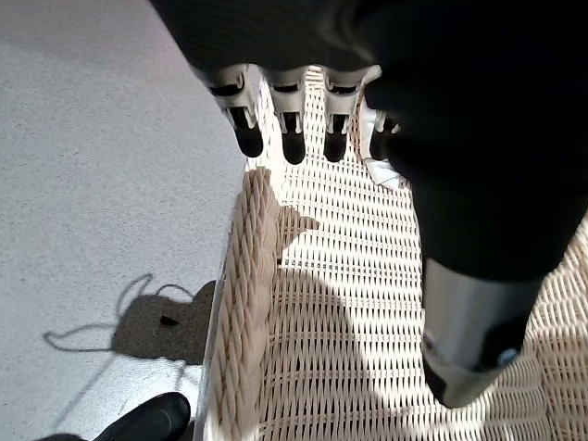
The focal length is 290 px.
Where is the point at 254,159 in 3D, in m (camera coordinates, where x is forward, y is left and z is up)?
(0.185, 0.025, 0.038)

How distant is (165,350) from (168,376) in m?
0.04

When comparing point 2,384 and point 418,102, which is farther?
point 2,384

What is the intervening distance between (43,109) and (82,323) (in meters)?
0.43

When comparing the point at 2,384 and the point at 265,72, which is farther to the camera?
the point at 2,384

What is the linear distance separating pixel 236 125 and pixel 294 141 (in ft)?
0.10

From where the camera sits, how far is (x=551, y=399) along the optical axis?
0.772 ft

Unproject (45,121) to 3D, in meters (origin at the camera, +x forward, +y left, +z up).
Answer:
(0.583, 0.479, 0.190)

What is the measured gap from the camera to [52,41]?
675mm

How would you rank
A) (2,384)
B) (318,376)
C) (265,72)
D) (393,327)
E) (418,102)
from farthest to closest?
(2,384), (393,327), (318,376), (265,72), (418,102)

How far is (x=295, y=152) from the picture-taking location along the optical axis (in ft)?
0.49

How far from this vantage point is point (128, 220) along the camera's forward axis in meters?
0.54

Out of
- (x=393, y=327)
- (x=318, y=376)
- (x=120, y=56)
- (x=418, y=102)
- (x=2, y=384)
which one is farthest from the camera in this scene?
(x=120, y=56)

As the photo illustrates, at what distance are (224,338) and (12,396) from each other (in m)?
0.50

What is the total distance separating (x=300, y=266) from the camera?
0.22 meters

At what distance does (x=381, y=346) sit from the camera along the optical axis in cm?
21.3

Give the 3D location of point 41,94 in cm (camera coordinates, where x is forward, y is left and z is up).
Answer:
(60.7, 50.8, 25.3)

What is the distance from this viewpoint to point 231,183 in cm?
63.4

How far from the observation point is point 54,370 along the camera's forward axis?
430 mm

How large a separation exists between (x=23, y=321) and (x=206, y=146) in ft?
1.44

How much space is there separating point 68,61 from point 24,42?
10.1cm

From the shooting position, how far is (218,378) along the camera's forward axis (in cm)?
12.5

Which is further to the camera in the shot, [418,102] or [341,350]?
[341,350]
